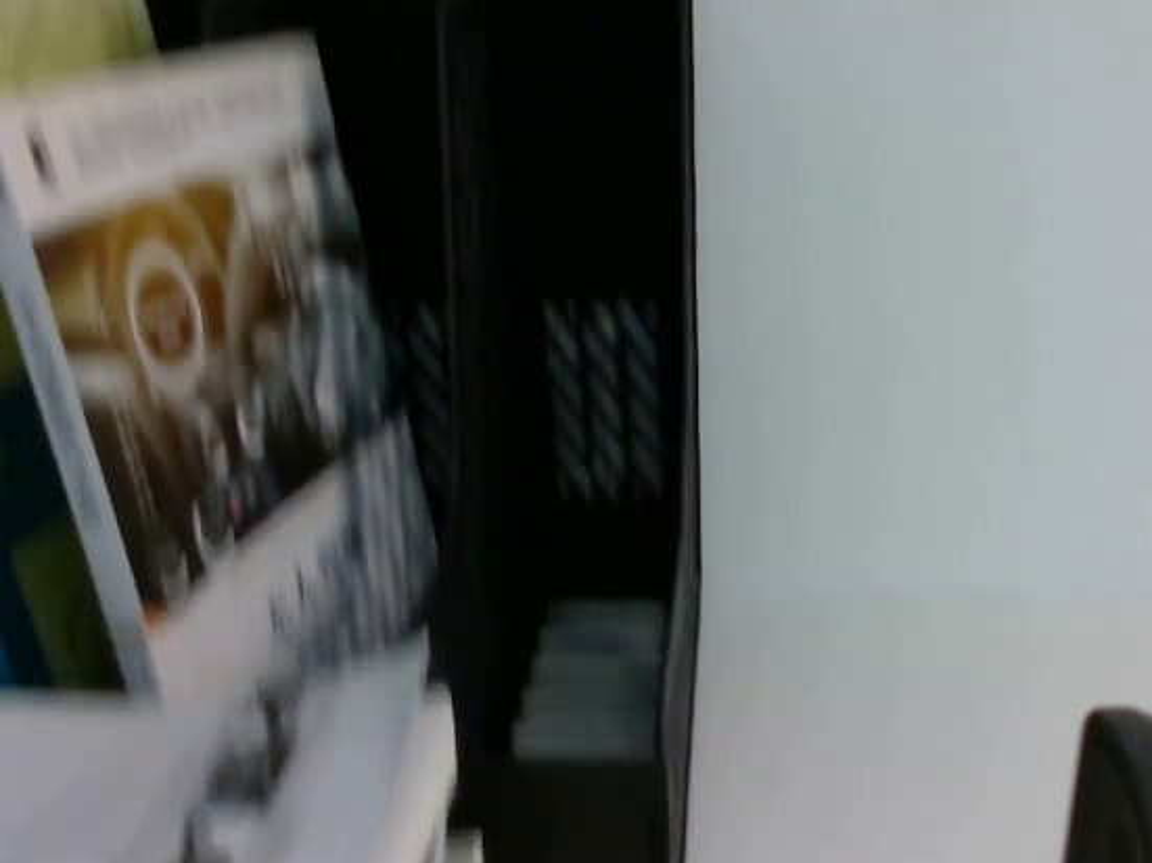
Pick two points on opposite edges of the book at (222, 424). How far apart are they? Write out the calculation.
Physical span ~ 20.6 cm
Endpoints: (133, 66), (285, 672)
Apparent span = sqrt((285 - 133)**2 + (672 - 66)**2) = 625 px
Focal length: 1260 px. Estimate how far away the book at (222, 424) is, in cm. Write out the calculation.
Depth = focal length * physical span / apparent span = 1260 * 20.6 / 625 = 41.5 cm
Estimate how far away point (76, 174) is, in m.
0.347
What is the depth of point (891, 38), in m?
0.516
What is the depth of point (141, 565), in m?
0.371
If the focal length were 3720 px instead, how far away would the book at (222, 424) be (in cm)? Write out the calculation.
Depth = focal length * physical span / apparent span = 3720 * 20.6 / 625 = 122.6 cm
